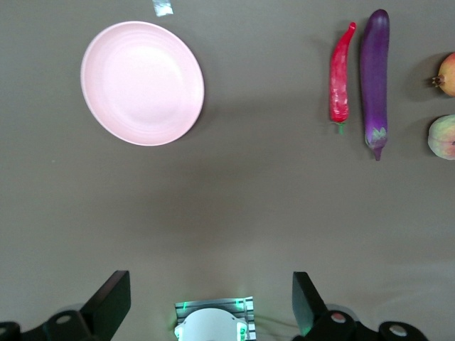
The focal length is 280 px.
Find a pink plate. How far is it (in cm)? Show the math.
Pixel: (143, 81)
Endpoints: (101, 124), (182, 42)
Size in pixels = √((182 - 101)² + (124 - 42)²) = 115 px
Physical size ≈ 19.5 cm
Depth = focal length × physical size / size in pixels = 280 × 19.5 / 115 = 47.5 cm
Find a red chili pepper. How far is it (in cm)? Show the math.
Pixel: (338, 63)
Endpoints: (336, 123), (344, 33)
Size in pixels = √((344 - 336)² + (123 - 33)²) = 90 px
Physical size ≈ 14.4 cm
Depth = focal length × physical size / size in pixels = 280 × 14.4 / 90 = 44.8 cm
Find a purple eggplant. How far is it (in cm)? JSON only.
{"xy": [375, 40], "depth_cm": 42.1}
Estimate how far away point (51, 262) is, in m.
0.621
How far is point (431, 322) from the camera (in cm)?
72.5
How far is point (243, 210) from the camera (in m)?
0.578
